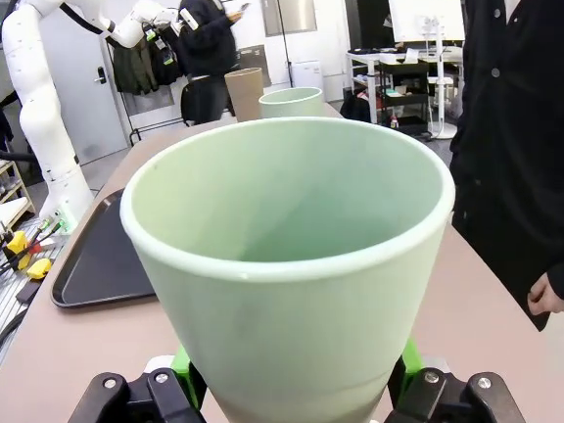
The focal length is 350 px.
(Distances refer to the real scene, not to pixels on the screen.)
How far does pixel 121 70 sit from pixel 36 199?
1.701m

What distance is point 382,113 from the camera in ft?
9.770

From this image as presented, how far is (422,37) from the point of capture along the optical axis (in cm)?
261.9

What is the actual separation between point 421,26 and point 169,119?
118.62 inches

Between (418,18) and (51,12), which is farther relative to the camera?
(418,18)

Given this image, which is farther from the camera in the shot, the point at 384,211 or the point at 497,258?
the point at 497,258

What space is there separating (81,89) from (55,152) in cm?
362.0

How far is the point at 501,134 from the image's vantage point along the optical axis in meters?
0.500

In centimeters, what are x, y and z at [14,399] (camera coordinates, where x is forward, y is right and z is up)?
(27.2, -29.9, -20.3)

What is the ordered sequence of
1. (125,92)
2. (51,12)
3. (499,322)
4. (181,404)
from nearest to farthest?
(181,404) → (499,322) → (51,12) → (125,92)

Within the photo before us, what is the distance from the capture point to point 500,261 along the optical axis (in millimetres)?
569

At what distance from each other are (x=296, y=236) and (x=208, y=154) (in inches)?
1.77

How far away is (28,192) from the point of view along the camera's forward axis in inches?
136.74

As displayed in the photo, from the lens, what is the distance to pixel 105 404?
0.262 ft

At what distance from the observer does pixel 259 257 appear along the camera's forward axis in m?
0.132

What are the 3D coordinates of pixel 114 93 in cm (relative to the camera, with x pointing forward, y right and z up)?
(375.3, -199.3, 141.2)

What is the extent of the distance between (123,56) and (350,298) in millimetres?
4169

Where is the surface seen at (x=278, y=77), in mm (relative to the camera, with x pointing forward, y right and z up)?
(4035, -45, 1590)

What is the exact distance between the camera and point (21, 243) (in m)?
0.771

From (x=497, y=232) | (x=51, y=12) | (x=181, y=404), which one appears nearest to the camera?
(x=181, y=404)

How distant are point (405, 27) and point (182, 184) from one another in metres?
3.101

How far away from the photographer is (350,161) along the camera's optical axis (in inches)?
4.48

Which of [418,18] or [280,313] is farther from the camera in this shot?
[418,18]
